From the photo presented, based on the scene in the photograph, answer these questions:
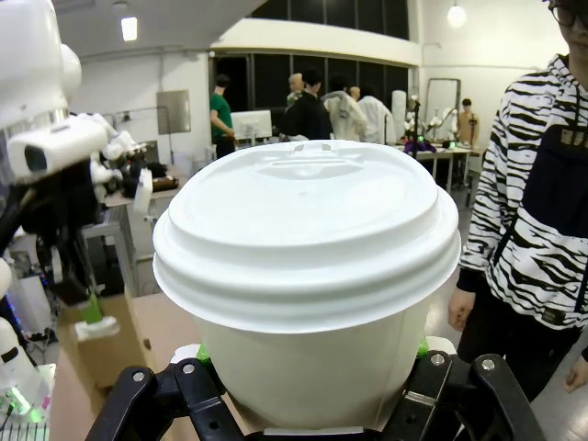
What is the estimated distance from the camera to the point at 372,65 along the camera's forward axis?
7.637 meters

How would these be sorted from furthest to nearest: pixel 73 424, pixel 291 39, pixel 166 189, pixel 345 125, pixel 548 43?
pixel 291 39, pixel 548 43, pixel 345 125, pixel 166 189, pixel 73 424

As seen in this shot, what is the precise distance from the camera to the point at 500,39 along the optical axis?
17.508ft

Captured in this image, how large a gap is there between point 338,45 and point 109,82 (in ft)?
16.449

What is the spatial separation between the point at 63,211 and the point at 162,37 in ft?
18.281

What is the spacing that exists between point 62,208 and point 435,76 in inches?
354.05

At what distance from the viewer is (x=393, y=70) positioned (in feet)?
25.998

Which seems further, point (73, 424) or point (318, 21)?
point (318, 21)

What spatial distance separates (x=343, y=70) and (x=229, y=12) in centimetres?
437.9

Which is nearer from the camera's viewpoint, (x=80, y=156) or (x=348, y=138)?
(x=80, y=156)

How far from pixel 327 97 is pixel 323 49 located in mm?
4351

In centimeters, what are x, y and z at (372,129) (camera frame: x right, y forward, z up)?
(107.5, 436.6, 136.0)

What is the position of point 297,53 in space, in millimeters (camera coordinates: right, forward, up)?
(69, 6693, 3848)

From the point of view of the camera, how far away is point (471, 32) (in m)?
5.950

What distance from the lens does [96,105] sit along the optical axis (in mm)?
5267

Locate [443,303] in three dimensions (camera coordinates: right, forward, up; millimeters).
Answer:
(1146, 2354, -578)

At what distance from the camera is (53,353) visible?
70.60 inches

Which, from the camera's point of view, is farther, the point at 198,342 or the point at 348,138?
the point at 348,138

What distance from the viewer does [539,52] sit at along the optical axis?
460.0cm

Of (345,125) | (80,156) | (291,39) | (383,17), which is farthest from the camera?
(383,17)

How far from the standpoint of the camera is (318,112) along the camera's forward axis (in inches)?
114.73

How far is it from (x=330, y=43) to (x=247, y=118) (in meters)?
3.465

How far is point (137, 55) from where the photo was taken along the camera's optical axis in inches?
210.22
